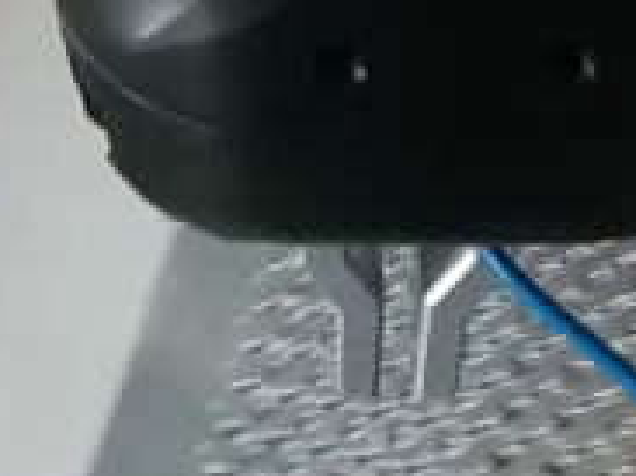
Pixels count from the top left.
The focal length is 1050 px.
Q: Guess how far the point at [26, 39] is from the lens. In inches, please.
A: 23.9in
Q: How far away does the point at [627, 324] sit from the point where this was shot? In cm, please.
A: 40.3cm
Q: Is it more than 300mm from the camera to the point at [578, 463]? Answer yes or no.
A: yes
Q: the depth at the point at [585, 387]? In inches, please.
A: 15.6in
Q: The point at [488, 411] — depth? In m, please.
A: 0.402m
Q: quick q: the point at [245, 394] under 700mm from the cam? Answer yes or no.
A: yes
